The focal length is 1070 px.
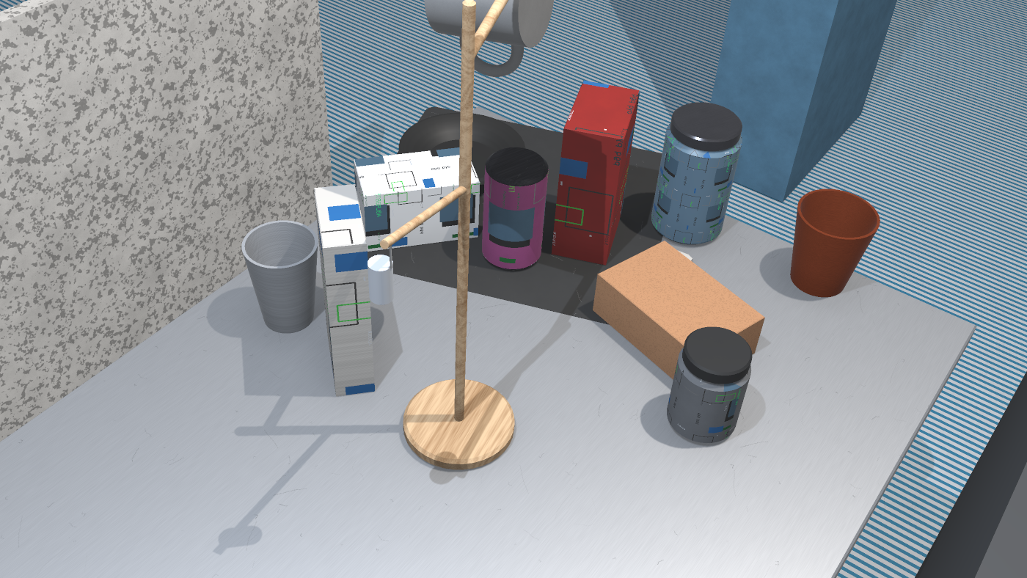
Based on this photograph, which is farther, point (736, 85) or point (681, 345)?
point (736, 85)

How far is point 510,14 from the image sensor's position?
0.801 meters

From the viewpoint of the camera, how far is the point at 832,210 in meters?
1.167

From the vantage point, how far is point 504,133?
52.59 inches

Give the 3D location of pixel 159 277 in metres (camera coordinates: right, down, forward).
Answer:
(-0.488, -0.016, 1.478)

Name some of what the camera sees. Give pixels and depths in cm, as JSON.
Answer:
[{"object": "jar", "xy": [709, 384], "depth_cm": 95.0}, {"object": "box", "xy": [410, 194], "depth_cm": 114.4}]

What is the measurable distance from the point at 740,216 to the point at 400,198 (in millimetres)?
1412

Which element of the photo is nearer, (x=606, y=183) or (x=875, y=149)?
(x=606, y=183)

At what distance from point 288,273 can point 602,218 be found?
0.338 meters

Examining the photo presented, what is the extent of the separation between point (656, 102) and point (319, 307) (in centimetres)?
179.3

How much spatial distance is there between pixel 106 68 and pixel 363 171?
350 mm

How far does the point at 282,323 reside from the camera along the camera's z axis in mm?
1071

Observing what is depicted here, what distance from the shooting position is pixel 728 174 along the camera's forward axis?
115.7cm

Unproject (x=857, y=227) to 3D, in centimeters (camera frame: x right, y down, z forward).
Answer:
(37.1, -6.7, 115.7)

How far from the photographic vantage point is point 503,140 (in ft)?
4.369

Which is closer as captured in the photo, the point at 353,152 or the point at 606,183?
the point at 606,183

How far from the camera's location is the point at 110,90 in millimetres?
1269

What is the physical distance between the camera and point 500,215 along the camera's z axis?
112.0cm
